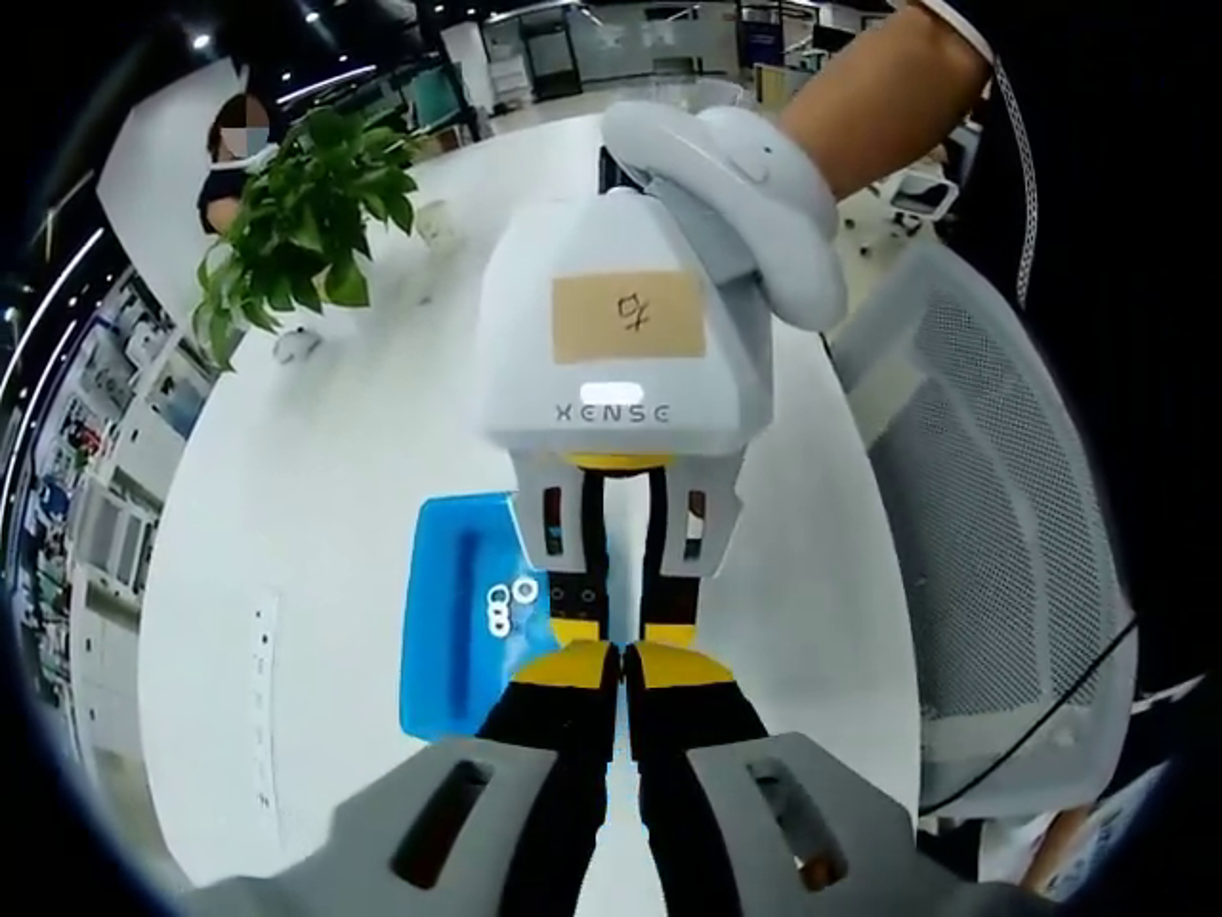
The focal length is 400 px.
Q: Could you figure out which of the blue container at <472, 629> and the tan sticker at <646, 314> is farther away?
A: The blue container, by depth.
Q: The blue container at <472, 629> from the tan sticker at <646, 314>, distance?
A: My estimate is 27.4 cm.
